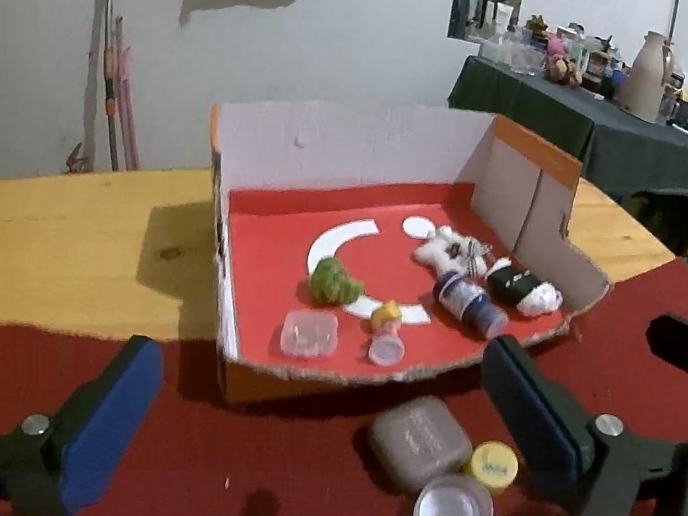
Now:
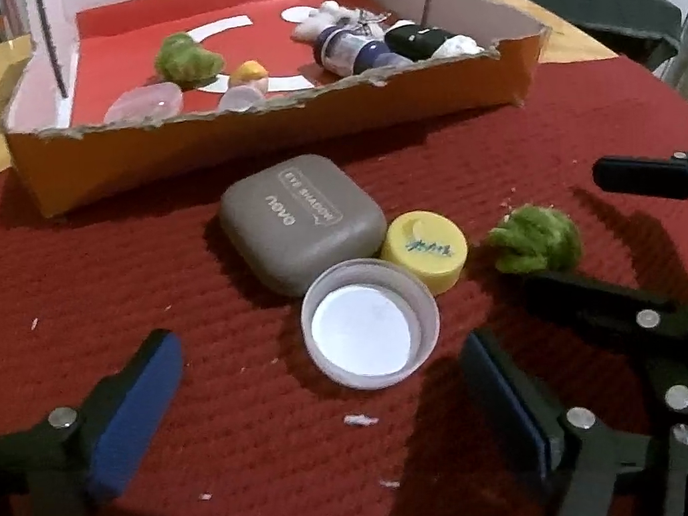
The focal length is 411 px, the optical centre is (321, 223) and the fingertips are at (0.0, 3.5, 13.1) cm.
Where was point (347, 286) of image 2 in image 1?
[442, 487]
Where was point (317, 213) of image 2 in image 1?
[432, 446]
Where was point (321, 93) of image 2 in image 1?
[448, 369]
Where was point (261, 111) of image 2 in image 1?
[409, 380]
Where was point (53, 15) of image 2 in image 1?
[220, 201]
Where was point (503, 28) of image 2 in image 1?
[577, 278]
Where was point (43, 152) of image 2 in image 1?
[250, 377]
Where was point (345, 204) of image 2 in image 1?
[449, 439]
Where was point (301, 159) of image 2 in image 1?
[425, 400]
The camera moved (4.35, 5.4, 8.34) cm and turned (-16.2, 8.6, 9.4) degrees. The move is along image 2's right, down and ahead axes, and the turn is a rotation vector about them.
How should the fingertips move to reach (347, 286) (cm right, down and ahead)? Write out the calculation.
In image 1: (442, 487)
Lens distortion: too large to triangulate
Depth by eye: about 13.5 cm
Right of the camera = (x - centre x) * depth / focal length = (347 - 321) * 13.5 / 411 = 0.9 cm
Down from the camera = (y - centre y) * depth / focal length = (286 - 223) * 13.5 / 411 = 2.1 cm
Offset = (right, down, depth) - fingertips = (0.9, 2.1, 13.5) - (0.0, 3.5, 13.1) = (0.9, -1.4, 0.4) cm
Would the fingertips close on that exact spot? maybe
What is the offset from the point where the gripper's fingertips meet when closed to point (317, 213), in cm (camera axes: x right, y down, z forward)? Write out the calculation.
In image 1: (432, 446)
Lens distortion: too large to triangulate
Depth by eye: about 13.7 cm
Right of the camera = (x - centre x) * depth / focal length = (317 - 321) * 13.7 / 411 = -0.1 cm
Down from the camera = (y - centre y) * depth / focal length = (213 - 223) * 13.7 / 411 = -0.3 cm
Offset = (right, down, depth) - fingertips = (-0.1, -0.3, 13.7) - (0.0, 3.5, 13.1) = (-0.1, -3.8, 0.6) cm
Would the fingertips close on that exact spot? no
